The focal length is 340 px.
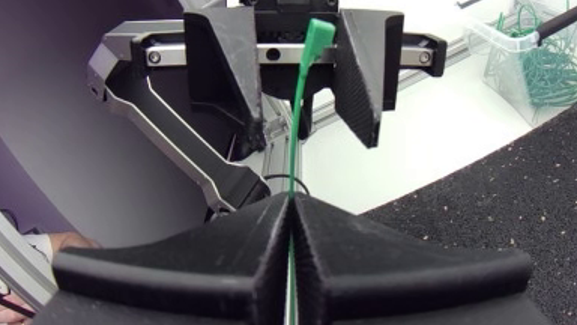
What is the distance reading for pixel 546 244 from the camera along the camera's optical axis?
1.006ft

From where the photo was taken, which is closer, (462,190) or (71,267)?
(71,267)

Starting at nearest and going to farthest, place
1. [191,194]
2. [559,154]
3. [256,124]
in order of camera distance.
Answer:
[256,124], [559,154], [191,194]

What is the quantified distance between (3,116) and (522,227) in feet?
5.223

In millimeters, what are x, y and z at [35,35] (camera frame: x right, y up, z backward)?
(-1230, 551, -1226)

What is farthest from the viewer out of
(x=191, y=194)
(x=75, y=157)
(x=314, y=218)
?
(x=191, y=194)

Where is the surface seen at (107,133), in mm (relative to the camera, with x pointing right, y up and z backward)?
(-916, 120, -1555)

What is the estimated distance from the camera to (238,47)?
0.383ft

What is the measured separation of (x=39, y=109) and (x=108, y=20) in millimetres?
860

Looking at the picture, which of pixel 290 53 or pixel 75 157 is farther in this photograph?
pixel 75 157

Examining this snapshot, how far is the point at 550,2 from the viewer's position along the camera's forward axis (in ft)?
1.355

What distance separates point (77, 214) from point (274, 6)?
144.6cm

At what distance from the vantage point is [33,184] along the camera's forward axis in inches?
42.93

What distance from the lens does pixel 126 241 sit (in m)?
1.449

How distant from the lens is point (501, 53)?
43.6 cm

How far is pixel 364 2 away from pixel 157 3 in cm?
218.1

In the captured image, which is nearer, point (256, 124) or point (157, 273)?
point (157, 273)

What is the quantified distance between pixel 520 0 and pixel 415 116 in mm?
333

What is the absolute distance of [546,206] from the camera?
33.9 cm

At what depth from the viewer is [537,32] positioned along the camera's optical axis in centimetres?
33.2

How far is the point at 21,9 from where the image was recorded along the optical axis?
3.767 ft

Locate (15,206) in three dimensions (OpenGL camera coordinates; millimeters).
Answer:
(-1176, -248, -1130)

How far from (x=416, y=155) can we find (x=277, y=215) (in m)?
0.542
